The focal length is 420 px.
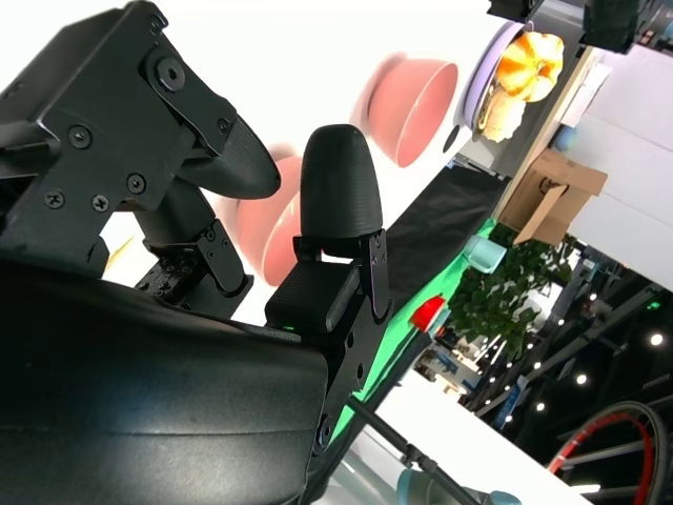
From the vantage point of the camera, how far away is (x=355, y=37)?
1.176ft

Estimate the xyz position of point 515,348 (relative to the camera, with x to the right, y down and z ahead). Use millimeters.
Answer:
(1657, 877, 3883)

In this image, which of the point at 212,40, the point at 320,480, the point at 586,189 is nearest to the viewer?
the point at 212,40

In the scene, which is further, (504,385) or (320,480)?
(504,385)

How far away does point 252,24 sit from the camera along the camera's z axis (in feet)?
0.842

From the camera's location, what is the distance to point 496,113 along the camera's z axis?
714mm

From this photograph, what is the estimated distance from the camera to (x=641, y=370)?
3920 mm

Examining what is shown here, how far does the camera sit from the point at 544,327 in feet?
15.944

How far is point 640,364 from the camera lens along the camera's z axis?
12.895 feet

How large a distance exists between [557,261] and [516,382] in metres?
1.904

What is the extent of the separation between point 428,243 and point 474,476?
1702mm

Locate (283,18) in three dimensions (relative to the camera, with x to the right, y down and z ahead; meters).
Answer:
(-0.037, -0.158, 0.274)

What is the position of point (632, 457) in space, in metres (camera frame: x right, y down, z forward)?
(2.387, 1.644, 3.338)

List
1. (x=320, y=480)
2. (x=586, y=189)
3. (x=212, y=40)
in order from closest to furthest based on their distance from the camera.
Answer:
(x=212, y=40)
(x=320, y=480)
(x=586, y=189)

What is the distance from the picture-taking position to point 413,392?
7.773 ft

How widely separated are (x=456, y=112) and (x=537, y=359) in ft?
16.270

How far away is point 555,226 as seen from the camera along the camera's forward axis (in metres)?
2.011

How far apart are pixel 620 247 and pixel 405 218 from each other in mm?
2041

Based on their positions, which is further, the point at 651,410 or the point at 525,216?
the point at 651,410

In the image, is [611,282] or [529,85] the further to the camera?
[611,282]

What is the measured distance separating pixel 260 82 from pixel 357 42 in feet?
0.401

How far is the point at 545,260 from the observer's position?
3669 mm

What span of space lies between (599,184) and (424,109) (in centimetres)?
180.9
